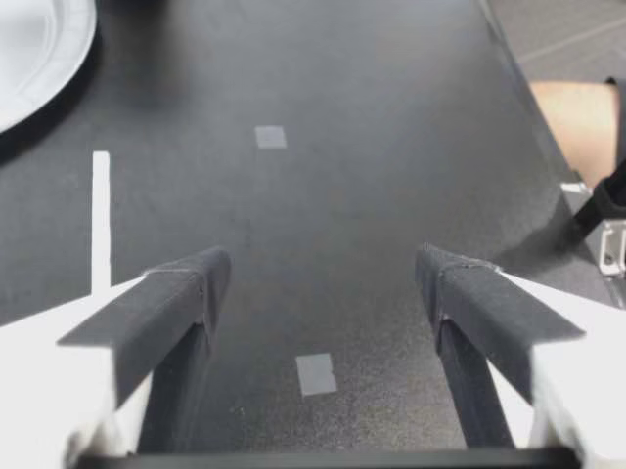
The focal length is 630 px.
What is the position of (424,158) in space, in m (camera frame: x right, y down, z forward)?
(0.062, -0.049, 0.419)

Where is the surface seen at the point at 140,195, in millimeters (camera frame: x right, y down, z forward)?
(-110, -20, 357)

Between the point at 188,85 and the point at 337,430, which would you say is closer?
the point at 337,430

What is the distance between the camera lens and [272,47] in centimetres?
44.3

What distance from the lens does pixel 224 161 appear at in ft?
1.255

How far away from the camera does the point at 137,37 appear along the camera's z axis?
421mm

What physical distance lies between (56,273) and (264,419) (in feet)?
0.433

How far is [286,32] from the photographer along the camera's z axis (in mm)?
454

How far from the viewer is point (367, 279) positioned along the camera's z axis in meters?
0.360

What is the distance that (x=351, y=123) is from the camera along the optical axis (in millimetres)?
421

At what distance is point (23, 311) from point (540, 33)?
5.083 feet

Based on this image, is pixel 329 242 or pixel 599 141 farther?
pixel 599 141

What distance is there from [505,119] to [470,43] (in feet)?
0.257

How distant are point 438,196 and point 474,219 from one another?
27 millimetres

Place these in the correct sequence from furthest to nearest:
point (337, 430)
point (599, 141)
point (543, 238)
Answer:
point (599, 141) > point (543, 238) > point (337, 430)

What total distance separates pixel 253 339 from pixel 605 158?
456mm

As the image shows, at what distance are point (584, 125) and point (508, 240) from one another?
0.964ft

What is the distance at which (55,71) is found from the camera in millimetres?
382

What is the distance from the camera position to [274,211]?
0.371 meters

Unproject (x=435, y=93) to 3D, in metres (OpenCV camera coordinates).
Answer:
(0.075, -0.101, 0.454)

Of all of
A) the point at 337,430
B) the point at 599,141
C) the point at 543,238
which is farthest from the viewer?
the point at 599,141

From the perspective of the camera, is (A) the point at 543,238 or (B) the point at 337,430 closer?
(B) the point at 337,430

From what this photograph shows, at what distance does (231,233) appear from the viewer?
0.358m
